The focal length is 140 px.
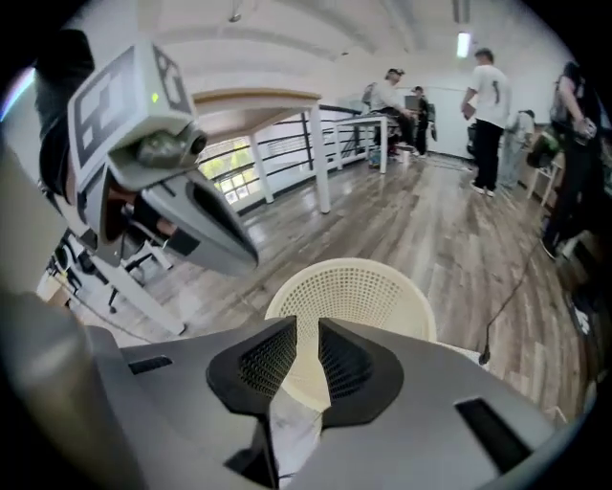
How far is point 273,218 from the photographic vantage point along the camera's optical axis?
1.11 metres

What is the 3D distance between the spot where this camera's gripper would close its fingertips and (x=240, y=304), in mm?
558

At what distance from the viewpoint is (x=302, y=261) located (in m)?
0.69

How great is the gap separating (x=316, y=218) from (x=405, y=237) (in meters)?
0.57

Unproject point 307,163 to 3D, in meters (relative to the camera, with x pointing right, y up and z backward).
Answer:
(-0.011, 1.121, -1.792)

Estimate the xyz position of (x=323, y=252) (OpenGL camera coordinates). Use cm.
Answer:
(7.8, -3.3, -71.6)

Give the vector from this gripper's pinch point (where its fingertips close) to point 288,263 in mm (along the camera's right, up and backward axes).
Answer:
(-91, -35, -590)

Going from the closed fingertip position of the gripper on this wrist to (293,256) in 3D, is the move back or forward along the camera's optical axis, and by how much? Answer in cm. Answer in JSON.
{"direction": "forward", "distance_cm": 62.2}

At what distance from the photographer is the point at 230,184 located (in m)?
1.34

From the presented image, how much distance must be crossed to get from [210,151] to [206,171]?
0.20 m

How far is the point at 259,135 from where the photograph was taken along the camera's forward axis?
1300 mm

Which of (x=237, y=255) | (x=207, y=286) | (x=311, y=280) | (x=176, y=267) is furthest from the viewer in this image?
(x=176, y=267)

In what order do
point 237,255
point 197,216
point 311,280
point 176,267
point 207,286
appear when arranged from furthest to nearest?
point 176,267 → point 207,286 → point 311,280 → point 237,255 → point 197,216

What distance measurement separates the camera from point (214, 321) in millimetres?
495

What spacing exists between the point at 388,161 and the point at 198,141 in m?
3.16

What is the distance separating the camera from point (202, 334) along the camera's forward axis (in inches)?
17.66

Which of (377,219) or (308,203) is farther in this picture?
(308,203)

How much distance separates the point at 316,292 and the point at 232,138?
50.93 inches

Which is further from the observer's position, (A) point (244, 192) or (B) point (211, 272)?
(A) point (244, 192)

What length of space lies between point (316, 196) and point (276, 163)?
0.72 m

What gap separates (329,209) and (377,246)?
47.4 centimetres

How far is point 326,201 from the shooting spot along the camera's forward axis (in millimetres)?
981

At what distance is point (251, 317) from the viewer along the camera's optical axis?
498mm

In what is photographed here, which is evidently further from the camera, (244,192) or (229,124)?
(244,192)

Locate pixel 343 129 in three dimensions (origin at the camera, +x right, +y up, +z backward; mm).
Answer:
(645, 2110, -2155)

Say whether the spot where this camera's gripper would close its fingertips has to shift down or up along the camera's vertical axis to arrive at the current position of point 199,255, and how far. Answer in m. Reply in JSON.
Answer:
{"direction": "up", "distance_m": 0.046}

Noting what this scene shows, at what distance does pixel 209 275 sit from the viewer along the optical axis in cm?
71.9
